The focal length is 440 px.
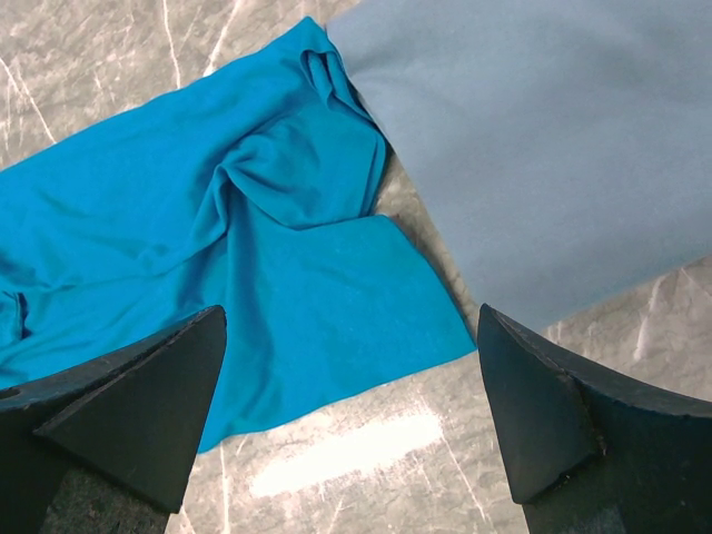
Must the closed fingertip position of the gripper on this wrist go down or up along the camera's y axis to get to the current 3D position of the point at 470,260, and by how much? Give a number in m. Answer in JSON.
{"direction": "up", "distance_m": 0.021}

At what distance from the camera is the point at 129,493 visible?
3.54 inches

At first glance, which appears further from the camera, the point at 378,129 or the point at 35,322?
the point at 35,322

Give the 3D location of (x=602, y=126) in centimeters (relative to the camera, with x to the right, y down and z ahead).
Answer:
(12.4, -7.2, 22.6)

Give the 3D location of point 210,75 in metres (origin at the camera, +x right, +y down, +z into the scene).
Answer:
(-0.109, -0.135, 0.309)

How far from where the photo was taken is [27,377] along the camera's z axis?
0.365 meters

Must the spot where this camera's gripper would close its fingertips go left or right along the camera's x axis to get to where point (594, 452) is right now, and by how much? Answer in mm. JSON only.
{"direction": "right", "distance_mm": 44}

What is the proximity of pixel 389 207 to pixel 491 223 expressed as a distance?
0.075 metres

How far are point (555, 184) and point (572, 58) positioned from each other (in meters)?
0.069

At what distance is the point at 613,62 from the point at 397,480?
0.898ft

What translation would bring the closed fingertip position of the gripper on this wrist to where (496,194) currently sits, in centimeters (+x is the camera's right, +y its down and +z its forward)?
(7.6, -5.6, 8.4)

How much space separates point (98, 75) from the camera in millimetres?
354

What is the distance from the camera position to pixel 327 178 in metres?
0.287

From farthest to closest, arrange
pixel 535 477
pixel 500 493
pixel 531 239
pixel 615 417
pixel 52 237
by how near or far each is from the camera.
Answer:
1. pixel 52 237
2. pixel 500 493
3. pixel 531 239
4. pixel 535 477
5. pixel 615 417

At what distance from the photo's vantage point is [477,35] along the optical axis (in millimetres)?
239

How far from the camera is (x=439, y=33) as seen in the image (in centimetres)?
24.2

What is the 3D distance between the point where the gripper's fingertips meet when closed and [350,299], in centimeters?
14.1

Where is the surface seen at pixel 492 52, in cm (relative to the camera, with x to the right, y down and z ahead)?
(7.0, -11.6, 23.9)

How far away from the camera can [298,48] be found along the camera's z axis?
0.268 meters

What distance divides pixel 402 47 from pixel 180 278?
0.712ft

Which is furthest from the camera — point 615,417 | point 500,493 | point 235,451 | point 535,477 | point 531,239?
point 235,451

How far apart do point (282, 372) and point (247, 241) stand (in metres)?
0.094

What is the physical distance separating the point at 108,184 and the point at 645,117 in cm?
36.8

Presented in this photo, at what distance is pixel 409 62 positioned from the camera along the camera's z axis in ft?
0.813

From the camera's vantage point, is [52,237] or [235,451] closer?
[235,451]

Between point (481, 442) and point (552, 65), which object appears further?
point (481, 442)

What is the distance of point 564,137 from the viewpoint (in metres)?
0.230
